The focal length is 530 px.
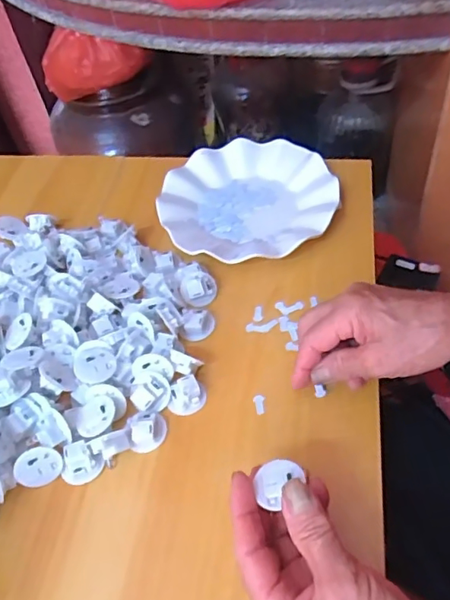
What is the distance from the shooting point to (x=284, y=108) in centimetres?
126.4

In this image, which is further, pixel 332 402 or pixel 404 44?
pixel 404 44

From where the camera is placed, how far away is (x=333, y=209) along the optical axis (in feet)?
1.710

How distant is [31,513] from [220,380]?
16.8 cm

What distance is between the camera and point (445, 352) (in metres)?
0.343

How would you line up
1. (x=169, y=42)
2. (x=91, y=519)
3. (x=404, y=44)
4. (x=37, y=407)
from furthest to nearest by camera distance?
1. (x=169, y=42)
2. (x=404, y=44)
3. (x=37, y=407)
4. (x=91, y=519)

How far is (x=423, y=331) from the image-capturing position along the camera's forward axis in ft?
1.112

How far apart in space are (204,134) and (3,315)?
38.21 inches

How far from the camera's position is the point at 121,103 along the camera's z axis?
1.056 metres

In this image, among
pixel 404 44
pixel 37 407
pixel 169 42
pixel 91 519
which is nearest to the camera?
pixel 91 519

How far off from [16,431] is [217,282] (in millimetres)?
213

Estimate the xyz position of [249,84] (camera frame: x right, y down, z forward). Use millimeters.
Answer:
(60, -499, 1220)

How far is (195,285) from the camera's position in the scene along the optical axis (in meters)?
0.477

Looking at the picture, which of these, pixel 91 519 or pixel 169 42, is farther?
pixel 169 42

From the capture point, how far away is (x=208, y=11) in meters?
0.691

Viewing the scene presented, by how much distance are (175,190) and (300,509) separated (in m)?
0.376

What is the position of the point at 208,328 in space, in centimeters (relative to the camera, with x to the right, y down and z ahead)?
(-1.3, 2.5, 46.2)

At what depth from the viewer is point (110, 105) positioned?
1056 mm

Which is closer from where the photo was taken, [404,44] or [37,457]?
[37,457]

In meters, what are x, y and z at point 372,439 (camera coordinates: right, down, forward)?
(0.109, 0.102, 0.383)

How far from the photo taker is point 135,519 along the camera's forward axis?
371 millimetres

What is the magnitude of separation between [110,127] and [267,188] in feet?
2.003

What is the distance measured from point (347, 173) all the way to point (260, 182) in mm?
97
